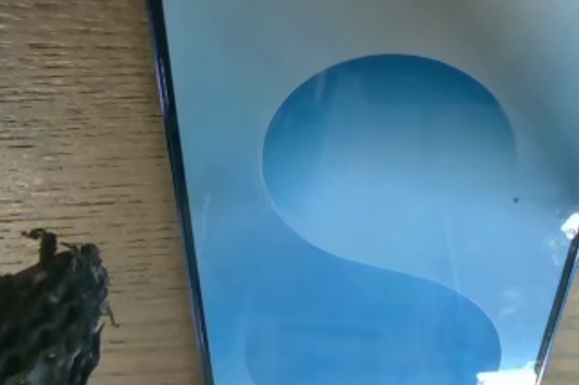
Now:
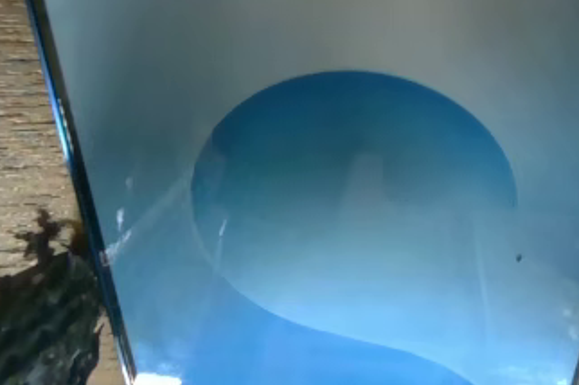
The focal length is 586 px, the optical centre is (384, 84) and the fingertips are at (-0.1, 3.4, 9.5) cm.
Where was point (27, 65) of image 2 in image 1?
[112, 51]
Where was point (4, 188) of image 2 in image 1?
[81, 151]
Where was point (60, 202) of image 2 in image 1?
[128, 163]
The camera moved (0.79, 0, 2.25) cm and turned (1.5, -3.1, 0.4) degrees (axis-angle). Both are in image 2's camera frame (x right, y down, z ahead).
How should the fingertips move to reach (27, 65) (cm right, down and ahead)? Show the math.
Same point in image 1: (112, 51)
Lens distortion: small
Corrected for the turn = (112, 51) rotated by (-1.5, 3.1, -0.4) degrees = (150, 69)
Parallax in x = 150 - 27 = 123 px
Pixels from centre = 150 - 384 = -234 px
Depth = (focal length * move right - pixels from centre * move ahead) / parallax = (586 * 0.79 - (-234) * 2.25) / 123 = (462.94 - (-526.5)) / 123 = 989.44 / 123 = 8.0 cm
Right of the camera = (x - centre x) * depth / focal length = (27 - 384) * 8.0 / 586 = -4.9 cm
Down from the camera = (y - centre y) * depth / focal length = (65 - 84) * 8.0 / 586 = -0.3 cm
Offset = (right, down, depth) - fingertips = (-4.9, -0.3, 8.0) - (-0.1, 3.4, 9.5) = (-4.8, -3.7, -1.5) cm
Would the fingertips close on that exact spot? no
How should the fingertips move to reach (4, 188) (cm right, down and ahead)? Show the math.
Same point in image 1: (81, 151)
Lens distortion: small
Corrected for the turn = (81, 151) rotated by (-1.5, 3.1, -0.4) degrees = (120, 167)
Parallax in x = 120 - 4 = 116 px
Pixels from centre = 120 - 384 = -264 px
Depth = (focal length * move right - pixels from centre * move ahead) / parallax = (586 * 0.79 - (-264) * 2.25) / 116 = (462.94 - (-594)) / 116 = 1056.94 / 116 = 9.1 cm
Right of the camera = (x - centre x) * depth / focal length = (4 - 384) * 9.1 / 586 = -5.9 cm
Down from the camera = (y - centre y) * depth / focal length = (188 - 84) * 9.1 / 586 = 1.6 cm
Offset = (right, down, depth) - fingertips = (-5.9, 1.6, 9.1) - (-0.1, 3.4, 9.5) = (-5.8, -1.8, -0.4) cm
Would the fingertips close on that exact spot? no
